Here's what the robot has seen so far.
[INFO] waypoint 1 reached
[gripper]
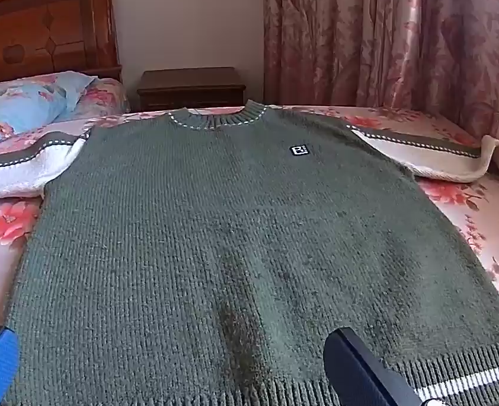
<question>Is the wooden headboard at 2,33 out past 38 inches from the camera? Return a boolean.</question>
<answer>true</answer>
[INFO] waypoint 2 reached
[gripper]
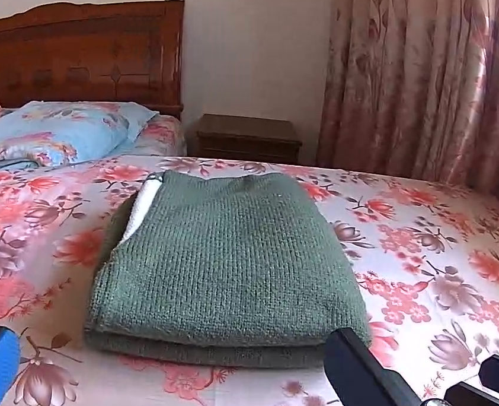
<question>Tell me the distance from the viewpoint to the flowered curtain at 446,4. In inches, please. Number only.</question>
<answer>27.0</answer>
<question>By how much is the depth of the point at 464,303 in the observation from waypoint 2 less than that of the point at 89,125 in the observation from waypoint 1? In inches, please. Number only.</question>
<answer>8.0</answer>
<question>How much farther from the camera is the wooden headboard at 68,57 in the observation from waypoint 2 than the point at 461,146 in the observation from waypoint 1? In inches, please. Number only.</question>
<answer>43.8</answer>
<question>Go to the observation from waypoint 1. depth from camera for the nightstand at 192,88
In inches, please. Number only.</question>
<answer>60.8</answer>
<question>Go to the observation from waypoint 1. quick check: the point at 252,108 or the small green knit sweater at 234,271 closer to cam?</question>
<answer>small green knit sweater at 234,271</answer>
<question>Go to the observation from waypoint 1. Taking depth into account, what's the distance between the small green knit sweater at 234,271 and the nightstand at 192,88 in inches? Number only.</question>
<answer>55.1</answer>
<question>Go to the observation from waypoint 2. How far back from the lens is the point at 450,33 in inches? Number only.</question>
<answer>26.6</answer>
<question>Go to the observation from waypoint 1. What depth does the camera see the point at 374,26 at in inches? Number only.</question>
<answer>30.0</answer>
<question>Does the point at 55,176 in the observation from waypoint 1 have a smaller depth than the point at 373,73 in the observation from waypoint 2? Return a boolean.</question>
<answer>true</answer>
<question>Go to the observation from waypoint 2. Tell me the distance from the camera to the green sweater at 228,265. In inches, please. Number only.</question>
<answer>10.5</answer>
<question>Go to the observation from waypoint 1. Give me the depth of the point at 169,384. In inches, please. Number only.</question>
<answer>7.8</answer>
